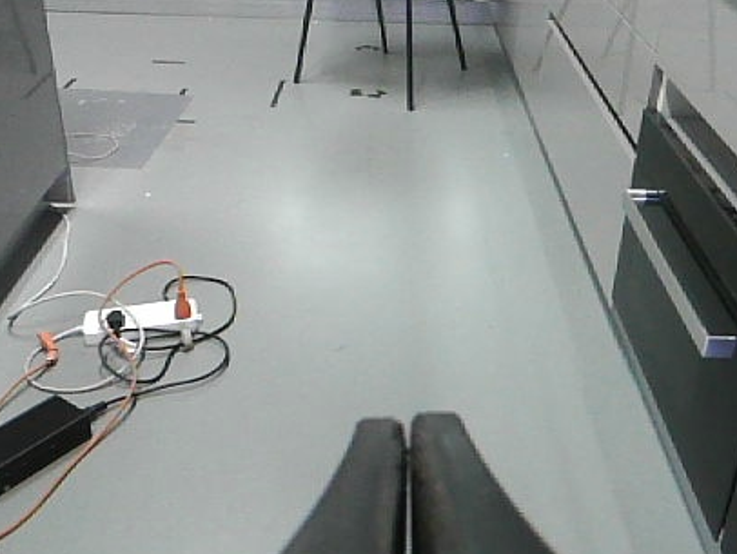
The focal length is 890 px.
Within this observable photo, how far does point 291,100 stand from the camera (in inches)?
116.26

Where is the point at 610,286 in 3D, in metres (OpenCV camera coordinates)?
(0.479, 0.018, 1.757)

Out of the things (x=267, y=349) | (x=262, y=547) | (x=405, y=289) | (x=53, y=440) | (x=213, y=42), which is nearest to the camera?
(x=262, y=547)

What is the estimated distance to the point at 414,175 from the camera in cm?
246.4

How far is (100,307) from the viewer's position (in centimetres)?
188.0

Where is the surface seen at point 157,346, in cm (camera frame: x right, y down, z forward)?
(-40.5, 13.2, 174.9)

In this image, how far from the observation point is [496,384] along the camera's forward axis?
1.644 m

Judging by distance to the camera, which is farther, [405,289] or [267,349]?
[405,289]

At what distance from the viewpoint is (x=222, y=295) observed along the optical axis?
6.321ft

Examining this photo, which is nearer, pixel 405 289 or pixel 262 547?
pixel 262 547

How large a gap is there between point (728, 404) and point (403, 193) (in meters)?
1.362

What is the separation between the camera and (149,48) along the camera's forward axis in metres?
3.320

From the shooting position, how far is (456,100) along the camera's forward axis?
296.8cm

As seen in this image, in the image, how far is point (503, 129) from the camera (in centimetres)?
273.0

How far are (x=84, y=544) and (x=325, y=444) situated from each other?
1.300 feet

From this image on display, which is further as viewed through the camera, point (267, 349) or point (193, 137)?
point (193, 137)

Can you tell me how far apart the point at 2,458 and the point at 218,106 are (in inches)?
65.39

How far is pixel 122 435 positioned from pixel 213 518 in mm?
262

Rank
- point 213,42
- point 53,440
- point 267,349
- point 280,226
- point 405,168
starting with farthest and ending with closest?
point 213,42 → point 405,168 → point 280,226 → point 267,349 → point 53,440

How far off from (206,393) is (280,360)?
0.518 feet

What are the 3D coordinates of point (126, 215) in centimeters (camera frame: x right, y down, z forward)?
(-59.5, -15.2, 223.4)

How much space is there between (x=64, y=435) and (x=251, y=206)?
3.034ft

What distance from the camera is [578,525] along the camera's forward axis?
1347mm
